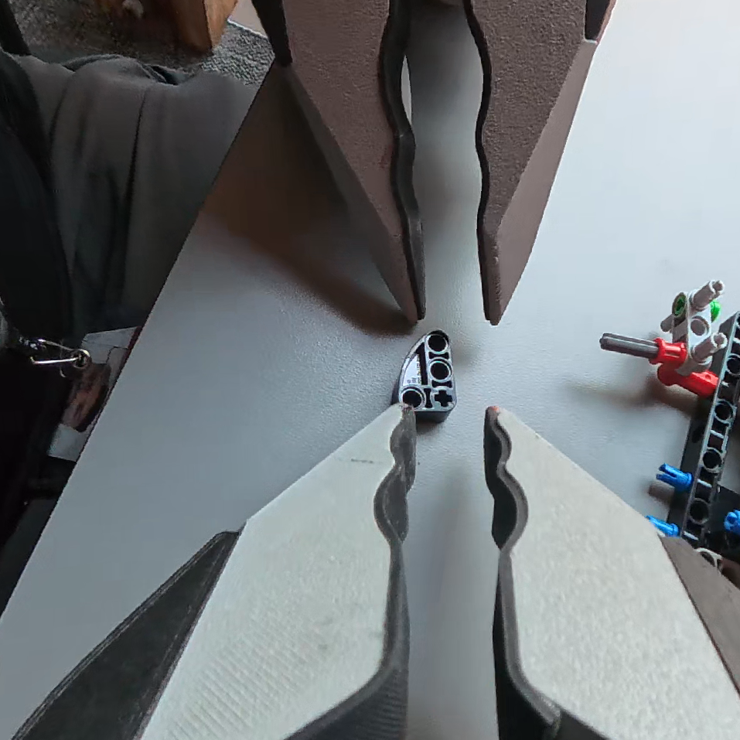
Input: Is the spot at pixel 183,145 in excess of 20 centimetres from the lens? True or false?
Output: true
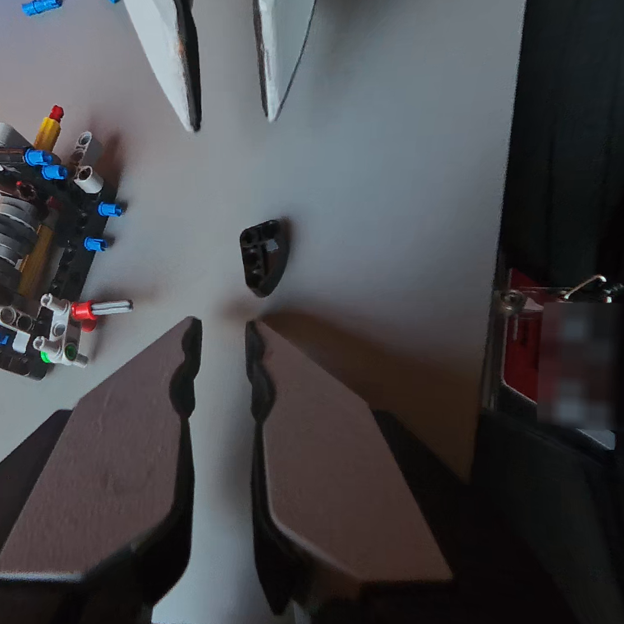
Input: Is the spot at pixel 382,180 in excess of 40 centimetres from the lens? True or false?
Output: false
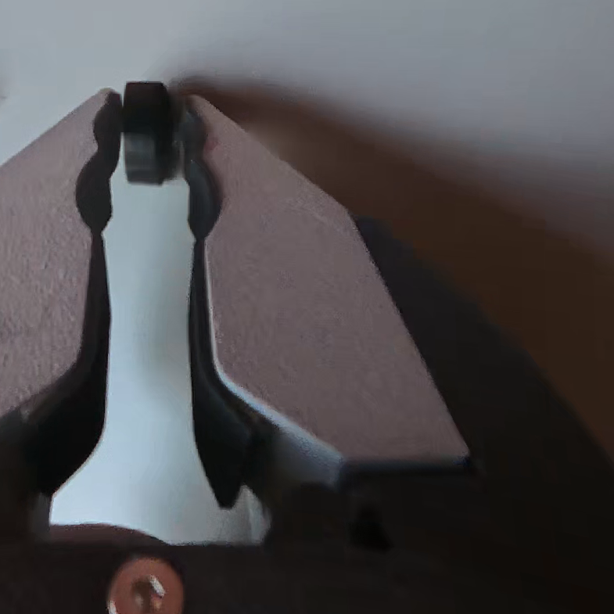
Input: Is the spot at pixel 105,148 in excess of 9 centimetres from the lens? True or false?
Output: true
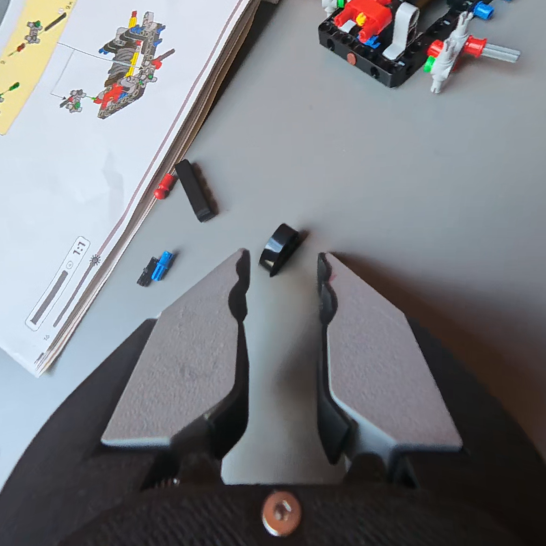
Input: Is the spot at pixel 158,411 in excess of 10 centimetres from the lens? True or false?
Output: false
